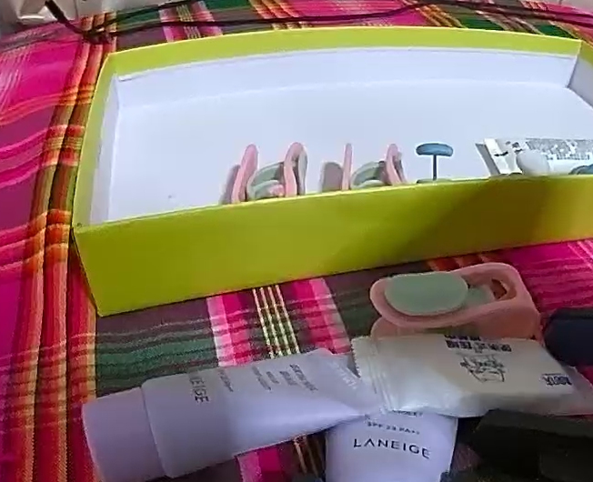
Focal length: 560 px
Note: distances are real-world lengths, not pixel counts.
the point at x=154, y=106 → the point at x=155, y=6 length ... 23.6 centimeters
the point at x=70, y=438 to the point at x=58, y=185 straight line ... 12.9 centimeters
the point at x=145, y=348 or the point at x=519, y=151 farther away ... the point at x=519, y=151
the point at x=155, y=6 behind the point at x=522, y=127 (depth) ... 18.9 centimeters
